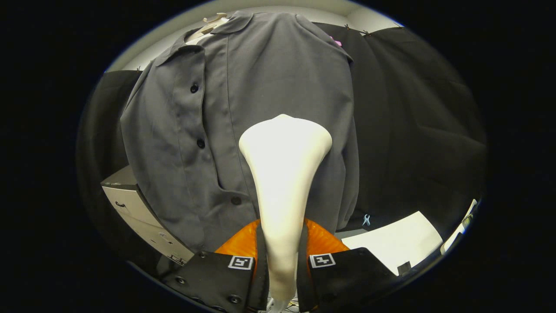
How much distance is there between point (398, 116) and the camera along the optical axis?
2.183 feet

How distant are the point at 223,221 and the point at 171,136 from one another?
0.19m

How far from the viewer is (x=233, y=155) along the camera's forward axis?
0.622 ft

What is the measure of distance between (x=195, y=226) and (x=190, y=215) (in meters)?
0.03

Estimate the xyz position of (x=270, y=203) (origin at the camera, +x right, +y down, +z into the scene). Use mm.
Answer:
(-9, 39, 115)

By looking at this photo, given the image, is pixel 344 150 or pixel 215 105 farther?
pixel 344 150

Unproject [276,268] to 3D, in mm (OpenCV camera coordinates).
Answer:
(-4, 106, 90)

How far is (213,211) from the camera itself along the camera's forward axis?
20.9cm

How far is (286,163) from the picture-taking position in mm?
123

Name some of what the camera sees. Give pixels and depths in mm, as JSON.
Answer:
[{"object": "white garment steamer", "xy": [283, 174], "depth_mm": 120}, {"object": "hanging grey shirt", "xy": [269, 78], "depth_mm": 163}]

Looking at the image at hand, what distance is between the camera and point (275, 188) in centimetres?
11.7

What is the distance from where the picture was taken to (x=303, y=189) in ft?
0.40

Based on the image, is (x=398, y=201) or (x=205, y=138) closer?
(x=205, y=138)

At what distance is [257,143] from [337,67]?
160 millimetres

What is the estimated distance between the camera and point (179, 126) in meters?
0.18

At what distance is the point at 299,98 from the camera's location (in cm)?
16.6

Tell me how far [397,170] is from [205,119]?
1.11 meters

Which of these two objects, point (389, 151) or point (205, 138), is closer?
point (205, 138)
